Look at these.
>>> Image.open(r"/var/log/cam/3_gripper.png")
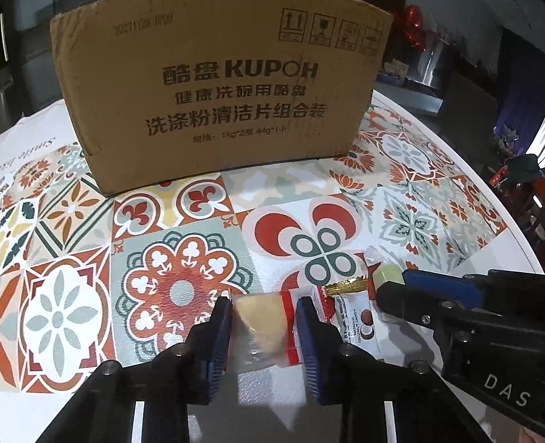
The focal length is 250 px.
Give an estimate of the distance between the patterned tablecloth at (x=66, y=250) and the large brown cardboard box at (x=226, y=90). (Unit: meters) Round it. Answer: 0.16
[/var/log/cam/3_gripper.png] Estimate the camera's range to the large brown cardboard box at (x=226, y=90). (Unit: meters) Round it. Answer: 0.14
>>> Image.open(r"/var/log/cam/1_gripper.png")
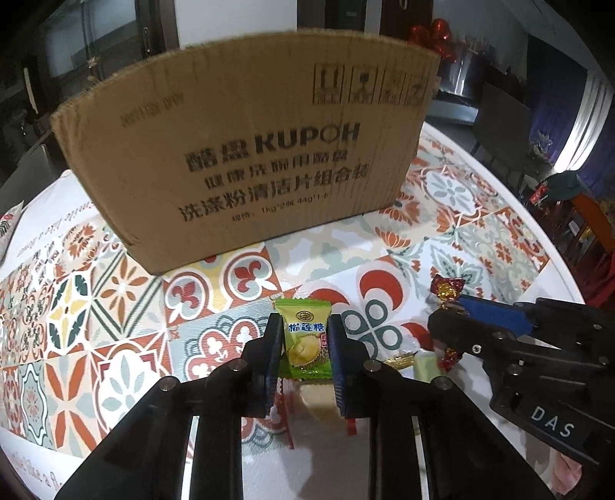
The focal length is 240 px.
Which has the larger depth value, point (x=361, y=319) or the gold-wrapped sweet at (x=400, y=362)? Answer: point (x=361, y=319)
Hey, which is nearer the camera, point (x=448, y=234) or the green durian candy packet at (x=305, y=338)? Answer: green durian candy packet at (x=305, y=338)
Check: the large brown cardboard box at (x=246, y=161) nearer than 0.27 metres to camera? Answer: Yep.
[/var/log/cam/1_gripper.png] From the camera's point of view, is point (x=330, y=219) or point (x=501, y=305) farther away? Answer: point (x=330, y=219)
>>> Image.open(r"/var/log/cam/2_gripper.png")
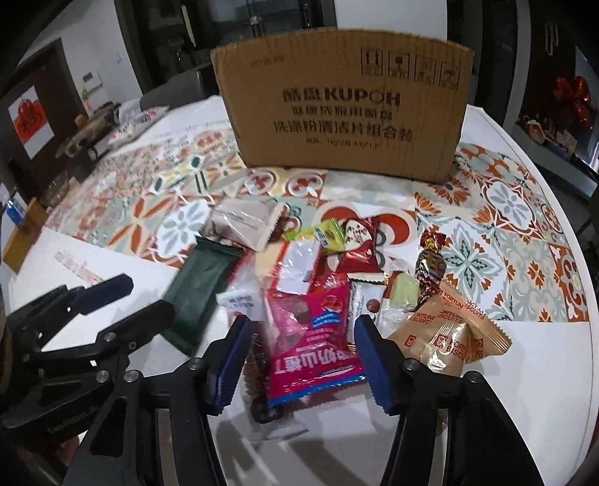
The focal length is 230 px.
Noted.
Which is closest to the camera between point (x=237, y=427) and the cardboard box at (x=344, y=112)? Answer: point (x=237, y=427)
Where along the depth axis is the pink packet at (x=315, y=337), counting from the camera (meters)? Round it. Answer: 0.11
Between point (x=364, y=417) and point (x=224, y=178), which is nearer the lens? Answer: point (x=364, y=417)
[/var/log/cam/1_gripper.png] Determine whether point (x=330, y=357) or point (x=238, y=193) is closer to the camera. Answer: point (x=330, y=357)
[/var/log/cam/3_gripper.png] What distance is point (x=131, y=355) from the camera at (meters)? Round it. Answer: 0.10
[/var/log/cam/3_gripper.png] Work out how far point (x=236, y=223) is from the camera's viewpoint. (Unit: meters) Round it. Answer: 0.16
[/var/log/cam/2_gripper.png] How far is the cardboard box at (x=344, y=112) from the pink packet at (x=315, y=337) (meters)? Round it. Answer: 0.18
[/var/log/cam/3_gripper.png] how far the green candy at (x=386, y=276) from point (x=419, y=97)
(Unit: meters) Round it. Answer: 2.91
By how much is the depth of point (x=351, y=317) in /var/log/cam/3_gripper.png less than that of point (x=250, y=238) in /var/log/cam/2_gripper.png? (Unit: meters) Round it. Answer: 0.05
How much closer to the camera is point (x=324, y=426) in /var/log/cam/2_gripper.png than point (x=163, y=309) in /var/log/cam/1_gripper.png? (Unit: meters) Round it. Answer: 0.05
